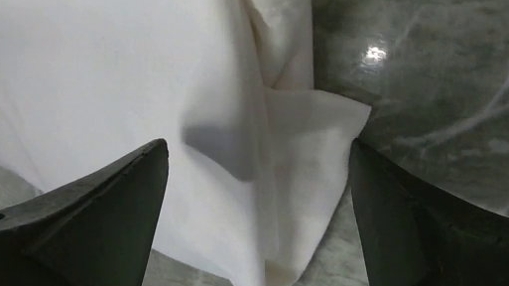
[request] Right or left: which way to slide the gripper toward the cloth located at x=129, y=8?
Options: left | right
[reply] left
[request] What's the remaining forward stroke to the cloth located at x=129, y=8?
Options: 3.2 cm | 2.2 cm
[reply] 3.2 cm
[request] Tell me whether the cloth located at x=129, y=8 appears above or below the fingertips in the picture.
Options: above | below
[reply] above
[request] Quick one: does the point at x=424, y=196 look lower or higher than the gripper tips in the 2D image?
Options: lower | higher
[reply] lower
